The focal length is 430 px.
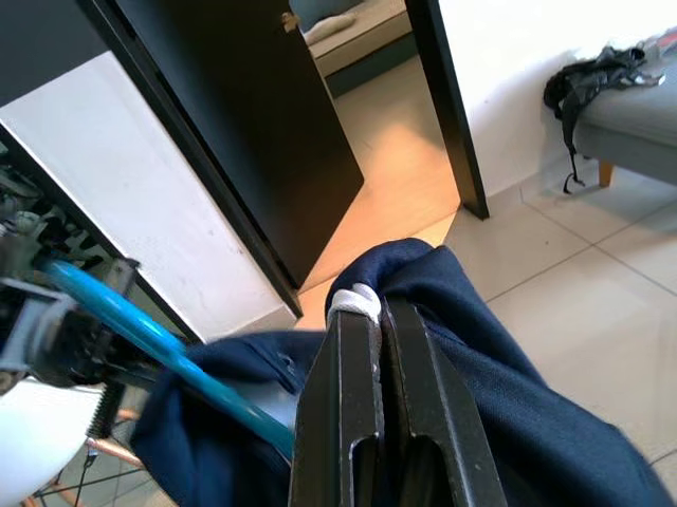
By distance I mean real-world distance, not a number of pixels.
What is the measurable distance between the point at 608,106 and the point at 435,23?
484 millimetres

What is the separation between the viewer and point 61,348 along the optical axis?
24.2 centimetres

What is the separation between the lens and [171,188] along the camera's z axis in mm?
1101

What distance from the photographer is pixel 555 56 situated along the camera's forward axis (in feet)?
3.922

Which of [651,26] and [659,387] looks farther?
[651,26]

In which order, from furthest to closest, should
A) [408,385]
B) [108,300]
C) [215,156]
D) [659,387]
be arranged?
[215,156] → [659,387] → [108,300] → [408,385]

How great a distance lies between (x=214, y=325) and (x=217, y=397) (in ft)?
4.262

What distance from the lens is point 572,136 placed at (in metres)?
1.172

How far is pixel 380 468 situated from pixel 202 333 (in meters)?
1.375

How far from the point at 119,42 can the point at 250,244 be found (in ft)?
1.939

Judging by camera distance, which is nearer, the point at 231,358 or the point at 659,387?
the point at 231,358

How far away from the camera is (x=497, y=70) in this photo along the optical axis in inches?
46.47

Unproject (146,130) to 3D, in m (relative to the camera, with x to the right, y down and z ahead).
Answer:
(-0.461, -0.280, 1.021)

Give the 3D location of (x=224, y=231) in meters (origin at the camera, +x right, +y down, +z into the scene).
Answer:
(-0.322, -0.044, 1.205)

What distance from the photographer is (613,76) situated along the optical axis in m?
1.097

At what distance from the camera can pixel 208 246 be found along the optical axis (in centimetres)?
121.0

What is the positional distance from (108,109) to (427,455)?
1.114 m

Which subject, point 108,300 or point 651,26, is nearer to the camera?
point 108,300

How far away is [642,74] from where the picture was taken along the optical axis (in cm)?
107.6

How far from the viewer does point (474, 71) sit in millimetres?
1168

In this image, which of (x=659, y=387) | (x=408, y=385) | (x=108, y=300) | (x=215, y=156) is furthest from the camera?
(x=215, y=156)

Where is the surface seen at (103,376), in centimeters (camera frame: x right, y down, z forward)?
(-13.4, 7.3, 24.1)

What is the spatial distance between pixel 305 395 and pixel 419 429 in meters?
0.019
